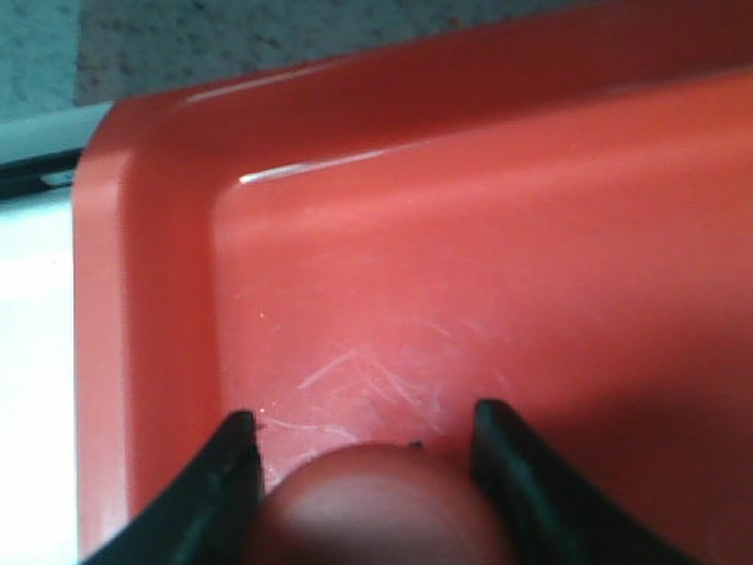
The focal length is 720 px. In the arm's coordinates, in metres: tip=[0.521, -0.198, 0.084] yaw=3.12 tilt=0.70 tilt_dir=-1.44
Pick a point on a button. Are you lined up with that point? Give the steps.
Button: at (380, 548)
Going straight down, the gripper lands at: (378, 464)
Error right in the image ≈ 0.003 m
Error up in the image ≈ -0.012 m
Image right, in the arm's axes = (cos(yaw), sin(yaw)) = (cos(3.12), sin(3.12)) = (-1.000, 0.022)
Image up, in the arm's axes = (-sin(yaw), cos(yaw)) = (-0.022, -1.000)
Move = error right × image right + error up × image up = 0.003 × (-1.000, 0.022) + (-0.012) × (-0.022, -1.000) = (-0.003, 0.012) m
New position = tip + move = (0.521, -0.198) + (-0.003, 0.012) = (0.518, -0.186) m
Distance to move = √((-0.003)² + 0.012²) = 0.012 m
Lined up (within 0.02 m)? 0.012 < 0.02, so yes
